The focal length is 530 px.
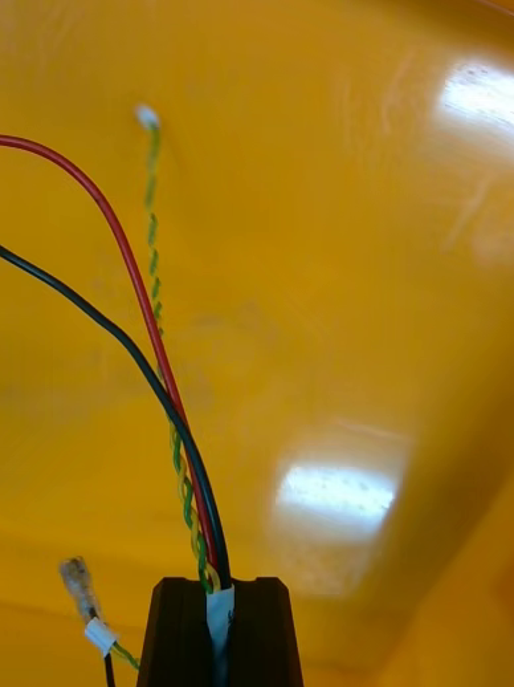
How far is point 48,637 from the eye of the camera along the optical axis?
0.218 meters

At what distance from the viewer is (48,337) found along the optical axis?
169 mm

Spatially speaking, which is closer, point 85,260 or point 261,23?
point 261,23

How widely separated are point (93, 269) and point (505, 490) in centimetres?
18.1

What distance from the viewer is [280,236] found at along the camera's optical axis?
163 millimetres

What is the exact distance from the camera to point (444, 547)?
0.758ft

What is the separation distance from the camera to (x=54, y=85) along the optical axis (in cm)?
13.8

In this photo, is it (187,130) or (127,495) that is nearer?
(187,130)

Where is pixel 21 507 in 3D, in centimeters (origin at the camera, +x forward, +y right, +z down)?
(19.9, -9.2, 6.4)

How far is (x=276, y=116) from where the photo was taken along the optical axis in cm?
14.8

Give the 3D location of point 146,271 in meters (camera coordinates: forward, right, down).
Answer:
(0.163, -0.035, -0.023)

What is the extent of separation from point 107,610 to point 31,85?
210 millimetres

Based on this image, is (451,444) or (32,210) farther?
(451,444)

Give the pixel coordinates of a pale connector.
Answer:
(101, 635)

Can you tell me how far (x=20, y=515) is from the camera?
20.1 cm

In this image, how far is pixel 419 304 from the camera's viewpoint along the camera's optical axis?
0.179 meters

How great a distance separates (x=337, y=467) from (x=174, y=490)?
6.4 cm

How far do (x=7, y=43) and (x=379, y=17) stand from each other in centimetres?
9.9
